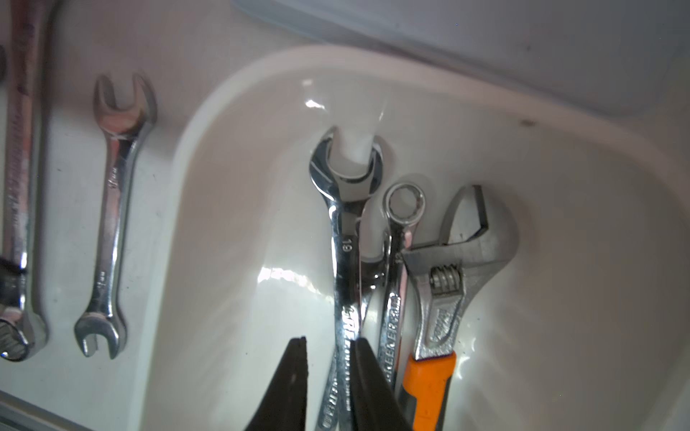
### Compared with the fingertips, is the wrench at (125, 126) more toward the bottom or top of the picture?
top

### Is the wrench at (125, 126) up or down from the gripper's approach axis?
up

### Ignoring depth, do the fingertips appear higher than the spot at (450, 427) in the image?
yes

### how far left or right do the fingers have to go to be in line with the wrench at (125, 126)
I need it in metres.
left 0.131m

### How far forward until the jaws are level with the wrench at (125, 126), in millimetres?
approximately 93mm

